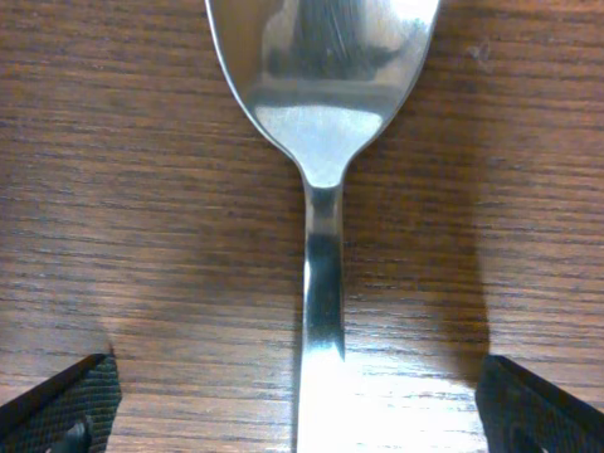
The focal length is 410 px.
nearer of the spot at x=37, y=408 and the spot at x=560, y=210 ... The spot at x=37, y=408
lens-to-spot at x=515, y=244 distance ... 9.4 cm
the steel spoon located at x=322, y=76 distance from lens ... 7.8 cm
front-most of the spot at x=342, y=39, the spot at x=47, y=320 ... The spot at x=342, y=39
